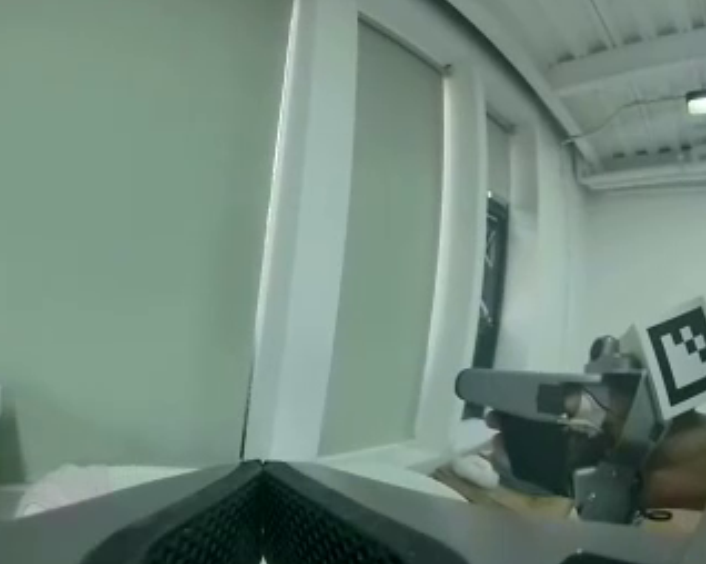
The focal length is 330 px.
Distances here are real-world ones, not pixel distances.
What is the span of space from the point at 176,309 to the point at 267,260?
381 millimetres

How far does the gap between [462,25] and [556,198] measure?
153.1cm

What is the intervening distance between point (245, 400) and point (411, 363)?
36.56 inches

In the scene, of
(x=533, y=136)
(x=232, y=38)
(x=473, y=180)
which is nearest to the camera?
(x=232, y=38)

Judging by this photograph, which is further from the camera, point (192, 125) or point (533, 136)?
point (533, 136)

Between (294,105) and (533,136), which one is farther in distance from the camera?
(533,136)

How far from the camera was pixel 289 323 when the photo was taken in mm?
1081

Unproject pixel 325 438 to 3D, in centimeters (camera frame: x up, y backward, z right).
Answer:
(-68.3, -138.4, -9.7)

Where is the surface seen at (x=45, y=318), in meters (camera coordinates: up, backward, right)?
(-0.098, -0.696, -0.872)

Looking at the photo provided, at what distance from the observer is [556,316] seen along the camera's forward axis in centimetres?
270.8

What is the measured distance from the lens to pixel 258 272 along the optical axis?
1.196m

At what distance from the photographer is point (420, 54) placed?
186.3 centimetres

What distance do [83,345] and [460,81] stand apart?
7.776ft

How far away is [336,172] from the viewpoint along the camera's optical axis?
1.216m

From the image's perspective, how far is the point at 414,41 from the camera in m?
1.791

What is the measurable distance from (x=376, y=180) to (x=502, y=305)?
59.24 inches

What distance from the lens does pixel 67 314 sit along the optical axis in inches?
29.24

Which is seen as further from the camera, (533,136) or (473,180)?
(533,136)

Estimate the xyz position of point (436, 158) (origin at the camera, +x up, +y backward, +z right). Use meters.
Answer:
(0.690, -1.910, 0.486)

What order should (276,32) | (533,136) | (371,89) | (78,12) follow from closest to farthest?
1. (78,12)
2. (276,32)
3. (371,89)
4. (533,136)

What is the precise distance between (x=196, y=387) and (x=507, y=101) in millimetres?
2689

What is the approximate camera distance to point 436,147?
1.914 meters

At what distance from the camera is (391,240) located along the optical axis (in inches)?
64.42
